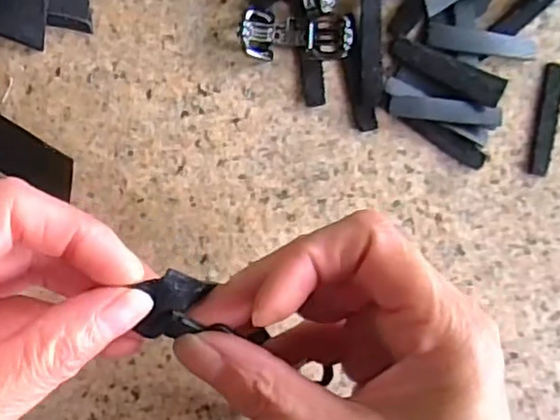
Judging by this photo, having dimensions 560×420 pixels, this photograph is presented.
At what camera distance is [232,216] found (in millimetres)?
255

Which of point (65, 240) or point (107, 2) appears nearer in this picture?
point (65, 240)

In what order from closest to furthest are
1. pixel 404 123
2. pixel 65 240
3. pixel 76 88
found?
1. pixel 65 240
2. pixel 76 88
3. pixel 404 123

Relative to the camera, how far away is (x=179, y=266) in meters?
0.250

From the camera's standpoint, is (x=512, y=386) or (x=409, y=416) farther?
(x=512, y=386)

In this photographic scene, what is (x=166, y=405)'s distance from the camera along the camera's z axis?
250 millimetres

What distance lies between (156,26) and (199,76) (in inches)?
1.02

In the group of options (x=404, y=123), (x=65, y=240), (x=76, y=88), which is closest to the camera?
(x=65, y=240)

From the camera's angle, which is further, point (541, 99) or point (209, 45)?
point (541, 99)

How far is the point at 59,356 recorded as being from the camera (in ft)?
0.514

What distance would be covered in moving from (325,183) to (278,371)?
0.334ft

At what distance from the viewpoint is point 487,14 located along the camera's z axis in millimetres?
281

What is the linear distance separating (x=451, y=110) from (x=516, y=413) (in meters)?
0.133

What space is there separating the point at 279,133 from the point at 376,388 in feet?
0.380

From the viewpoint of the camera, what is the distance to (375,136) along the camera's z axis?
270 mm

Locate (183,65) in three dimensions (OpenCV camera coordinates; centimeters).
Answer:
(-3.9, -5.8, 24.9)

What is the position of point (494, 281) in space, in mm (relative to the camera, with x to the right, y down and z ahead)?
(87, 30, 285)

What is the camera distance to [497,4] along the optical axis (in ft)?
0.922

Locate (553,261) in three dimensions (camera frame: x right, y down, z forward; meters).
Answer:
(0.112, 0.022, 0.291)

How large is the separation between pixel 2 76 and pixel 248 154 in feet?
0.334

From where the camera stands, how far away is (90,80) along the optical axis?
0.239 meters

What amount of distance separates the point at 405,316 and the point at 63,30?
16.5cm

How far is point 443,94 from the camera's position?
273mm
